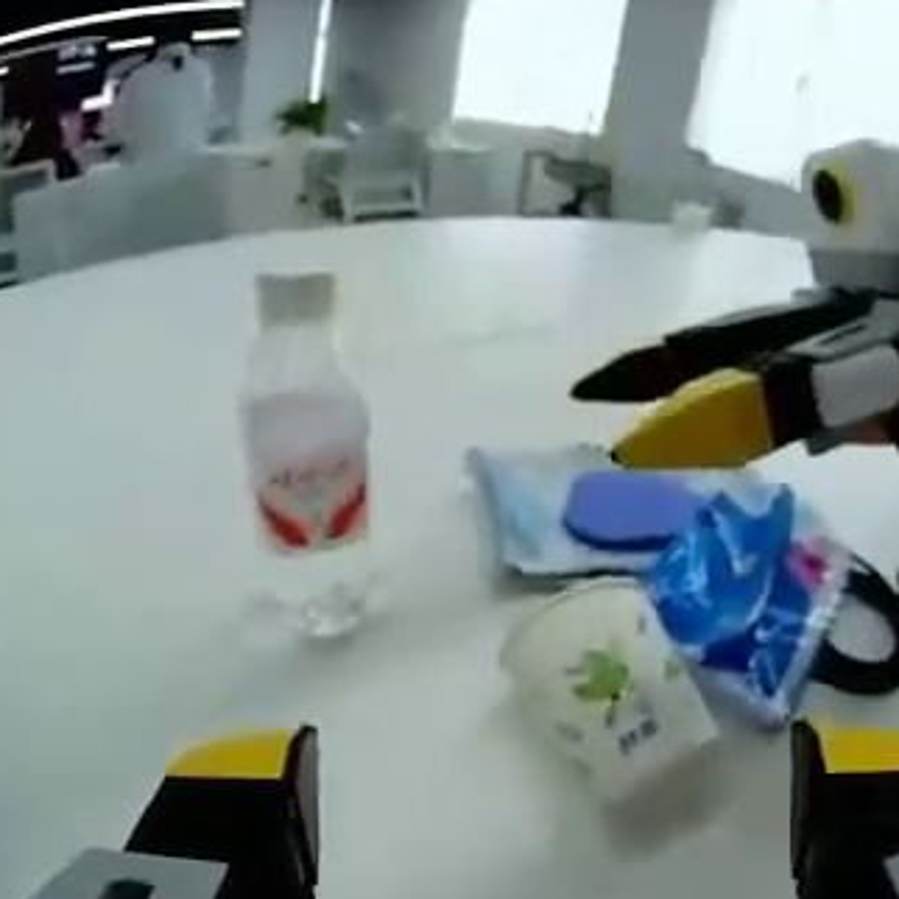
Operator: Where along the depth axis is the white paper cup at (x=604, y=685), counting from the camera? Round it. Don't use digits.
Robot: eight inches
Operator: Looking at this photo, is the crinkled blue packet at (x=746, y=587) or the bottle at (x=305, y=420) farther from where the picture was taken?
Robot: the crinkled blue packet
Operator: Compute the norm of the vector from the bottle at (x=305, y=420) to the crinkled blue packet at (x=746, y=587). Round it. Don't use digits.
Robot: nine inches
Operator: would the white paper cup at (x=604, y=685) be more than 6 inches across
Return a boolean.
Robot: false
